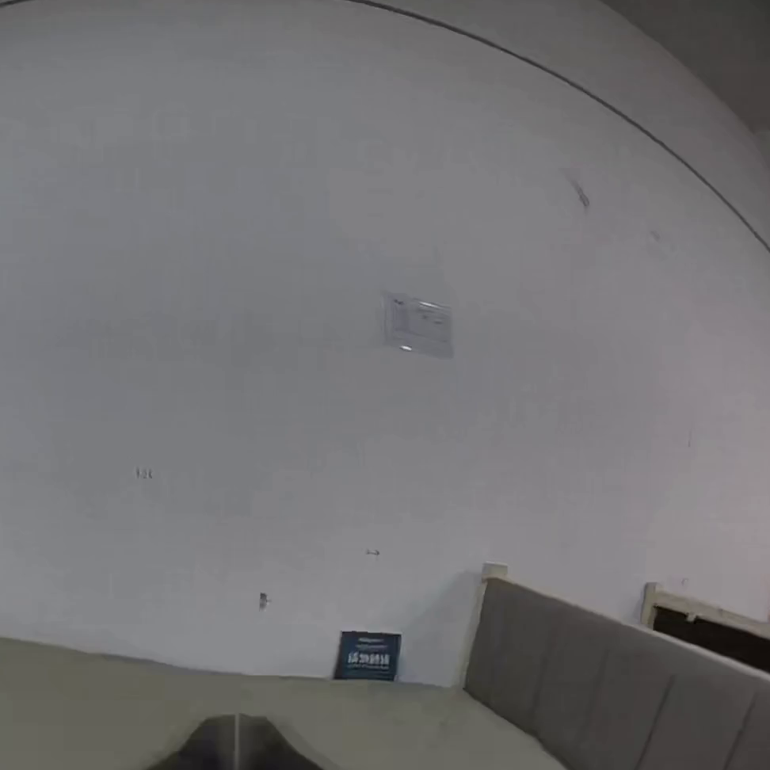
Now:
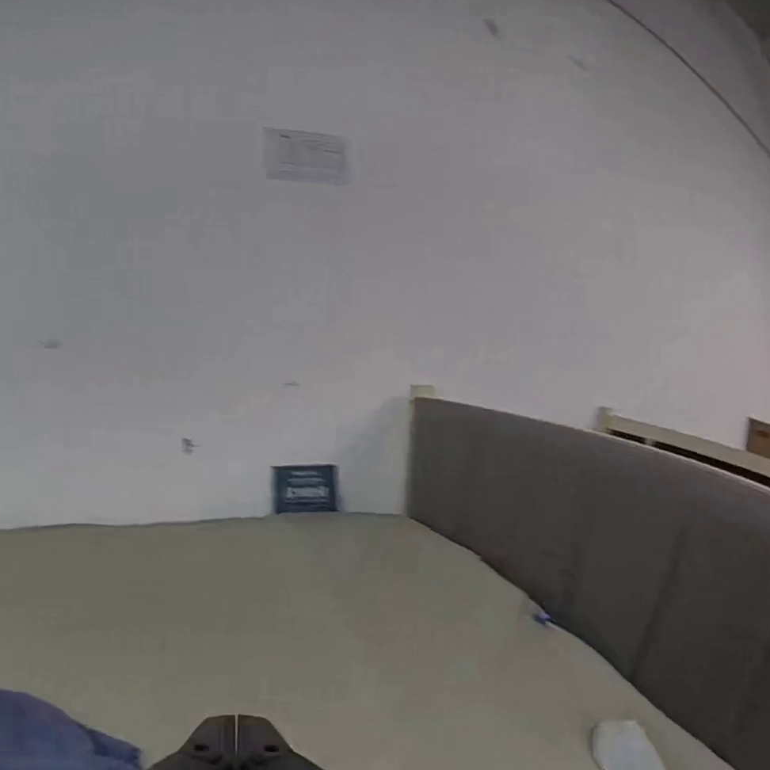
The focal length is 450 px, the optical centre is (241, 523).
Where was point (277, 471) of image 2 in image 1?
[346, 636]
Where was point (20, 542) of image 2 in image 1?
[77, 666]
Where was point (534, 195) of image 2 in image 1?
[607, 376]
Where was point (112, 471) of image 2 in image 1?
[182, 611]
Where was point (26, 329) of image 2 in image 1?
[119, 449]
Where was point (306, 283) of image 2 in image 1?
[399, 453]
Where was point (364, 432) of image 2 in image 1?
[434, 605]
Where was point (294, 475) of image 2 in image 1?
[361, 641]
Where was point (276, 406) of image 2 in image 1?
[353, 572]
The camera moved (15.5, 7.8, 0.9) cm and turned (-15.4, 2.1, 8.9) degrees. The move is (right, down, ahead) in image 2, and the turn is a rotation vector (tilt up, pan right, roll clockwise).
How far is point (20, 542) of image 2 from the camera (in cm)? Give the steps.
Same point in image 1: (77, 666)
Lens distortion: too large to triangulate
Depth ≈ 101.2 cm
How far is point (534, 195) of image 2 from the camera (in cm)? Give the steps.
Same point in image 1: (607, 376)
Lens distortion: too large to triangulate
Depth ≈ 99.1 cm
